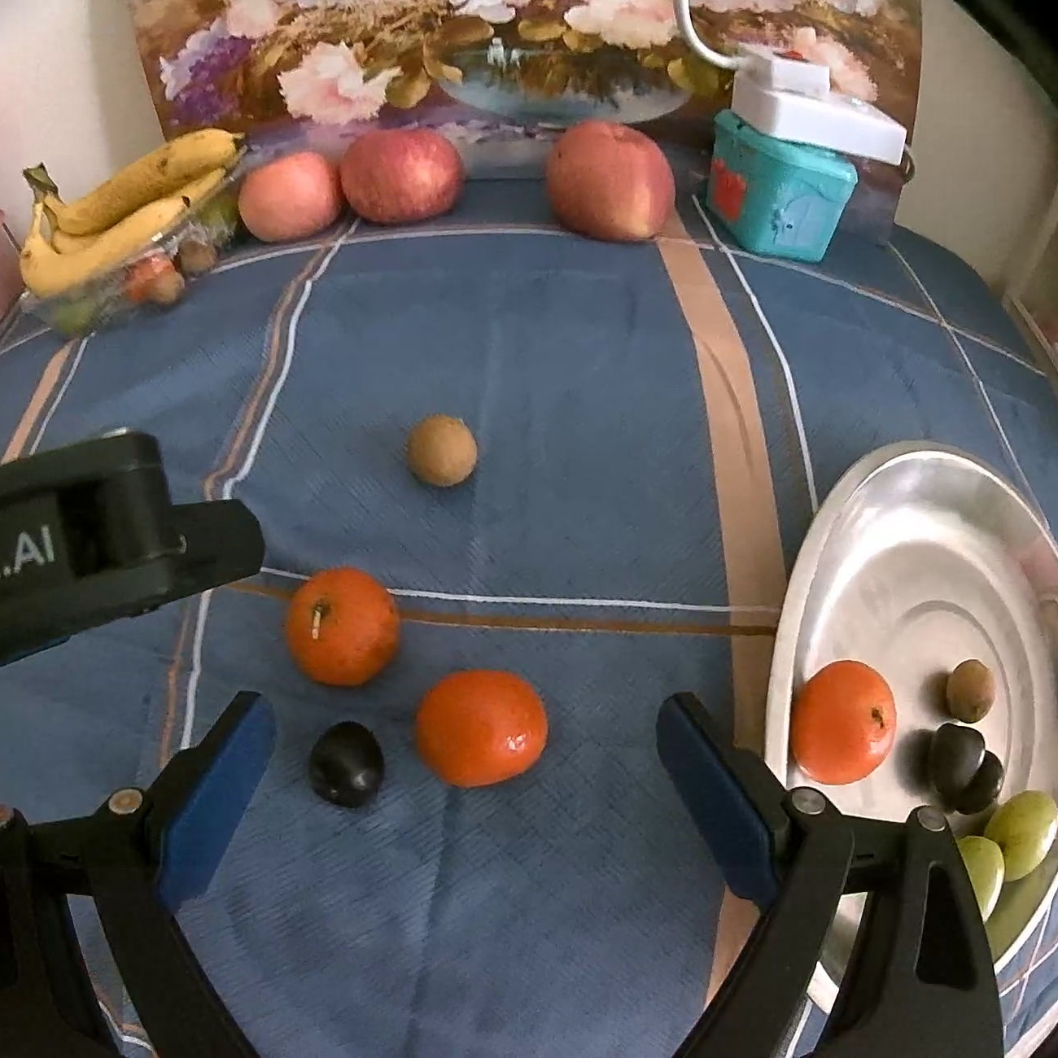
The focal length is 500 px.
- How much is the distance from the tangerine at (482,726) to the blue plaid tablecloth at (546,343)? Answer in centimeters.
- 17.0 cm
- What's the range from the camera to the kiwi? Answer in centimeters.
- 17.5 cm
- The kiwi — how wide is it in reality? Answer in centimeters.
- 2.7 cm
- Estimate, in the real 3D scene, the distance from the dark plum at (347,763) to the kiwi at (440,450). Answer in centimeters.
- 11.0 cm
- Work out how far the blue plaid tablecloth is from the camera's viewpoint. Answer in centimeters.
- 21.3 cm
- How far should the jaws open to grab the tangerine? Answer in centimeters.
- 3.8 cm
